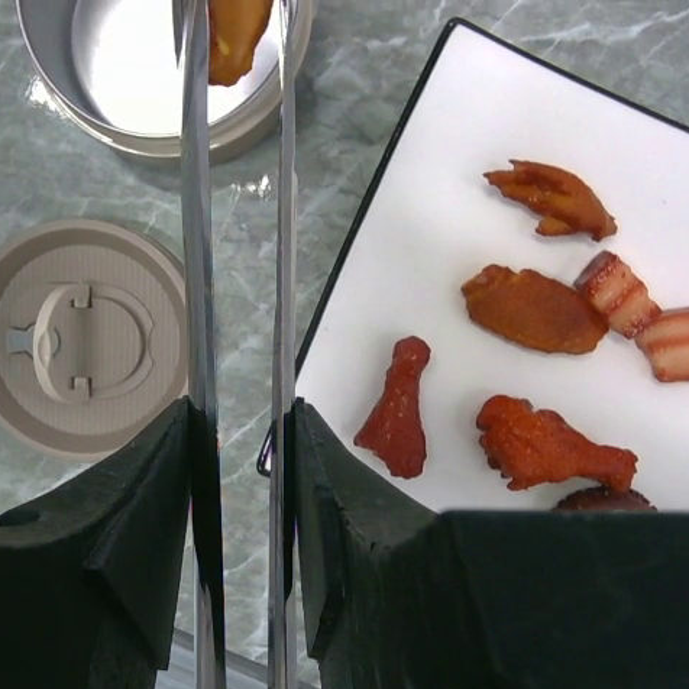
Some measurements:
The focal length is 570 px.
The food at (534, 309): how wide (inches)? About 1.2 in, judging by the image.
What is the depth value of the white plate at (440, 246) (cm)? About 25.7 cm from the camera.
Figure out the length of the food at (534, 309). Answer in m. Roughly 0.065 m at its longest.
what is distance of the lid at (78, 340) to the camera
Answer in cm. It's about 26.5 cm away.
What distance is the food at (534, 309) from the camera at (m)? The camera is 0.250 m from the food at (534, 309).
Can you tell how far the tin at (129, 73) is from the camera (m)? About 0.260 m.
